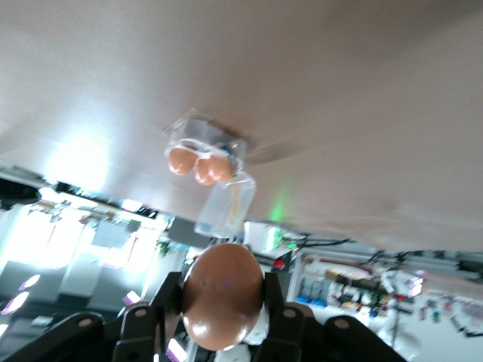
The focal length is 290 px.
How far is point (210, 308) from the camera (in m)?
0.140
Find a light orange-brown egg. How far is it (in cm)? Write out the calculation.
Location: (201, 171)
Edge pixels: (200, 158), (206, 185)
Size in pixels = sqrt((206 - 200)**2 + (185 - 158)**2) = 28 px
Actual size ~ 4.2 cm
Depth = focal length * actual size / size in pixels = 290 * 4.2 / 28 = 43.5 cm
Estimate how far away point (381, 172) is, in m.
0.400
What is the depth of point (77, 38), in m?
0.280
